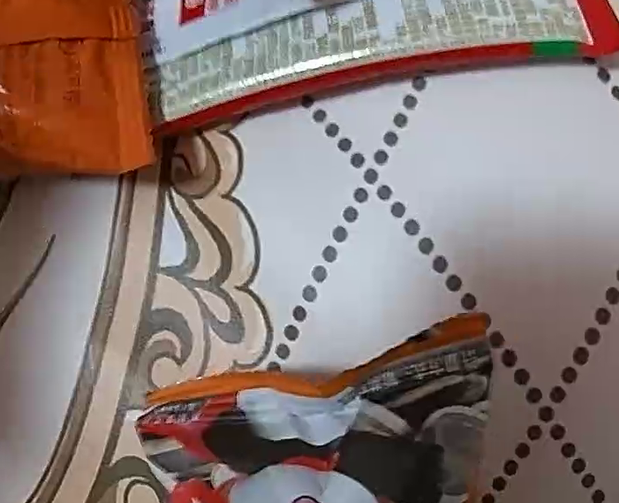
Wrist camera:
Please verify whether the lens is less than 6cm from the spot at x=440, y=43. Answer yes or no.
no

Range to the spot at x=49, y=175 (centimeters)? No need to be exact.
Roughly 13cm from the viewpoint.

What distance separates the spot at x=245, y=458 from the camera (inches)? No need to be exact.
4in, roughly.

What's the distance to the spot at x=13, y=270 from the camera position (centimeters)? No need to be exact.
I'd estimate 13cm.

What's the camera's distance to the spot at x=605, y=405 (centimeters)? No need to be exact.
Around 10cm.

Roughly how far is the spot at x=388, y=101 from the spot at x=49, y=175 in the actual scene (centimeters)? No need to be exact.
They're about 9cm apart.

